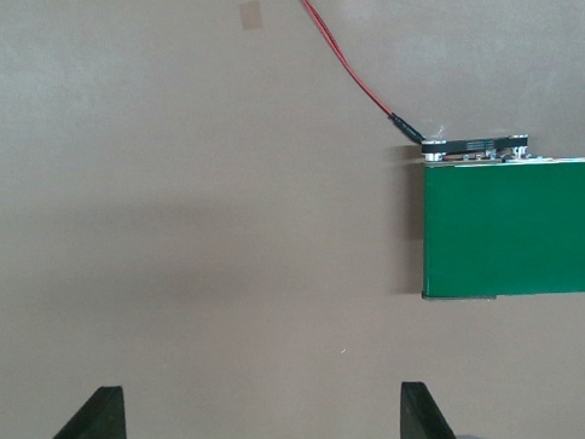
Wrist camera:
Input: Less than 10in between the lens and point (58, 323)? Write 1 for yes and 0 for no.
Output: 0
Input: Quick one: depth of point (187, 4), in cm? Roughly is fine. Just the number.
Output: 54
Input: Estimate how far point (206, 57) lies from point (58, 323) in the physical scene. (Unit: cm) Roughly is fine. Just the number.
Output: 41
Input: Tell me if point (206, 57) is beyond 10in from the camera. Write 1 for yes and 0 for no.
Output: 1
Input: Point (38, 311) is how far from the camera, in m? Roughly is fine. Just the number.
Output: 0.64
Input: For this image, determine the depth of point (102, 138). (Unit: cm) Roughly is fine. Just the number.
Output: 59
